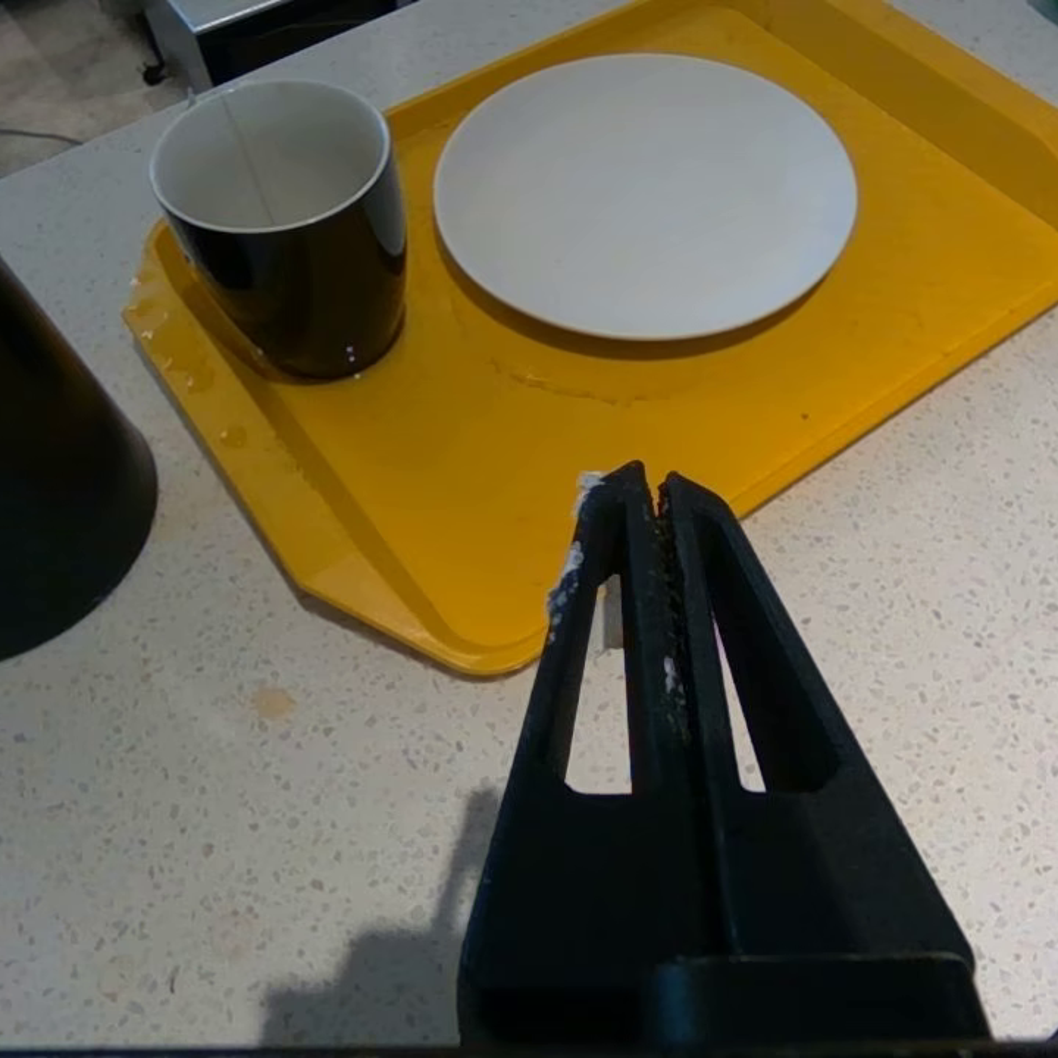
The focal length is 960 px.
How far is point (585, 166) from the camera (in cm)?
48.0
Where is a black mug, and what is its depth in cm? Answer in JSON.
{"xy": [274, 178], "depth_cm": 40.5}
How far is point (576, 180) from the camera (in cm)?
47.5
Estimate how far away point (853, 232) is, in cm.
47.1
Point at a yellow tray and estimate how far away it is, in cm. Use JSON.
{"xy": [404, 468], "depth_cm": 40.0}
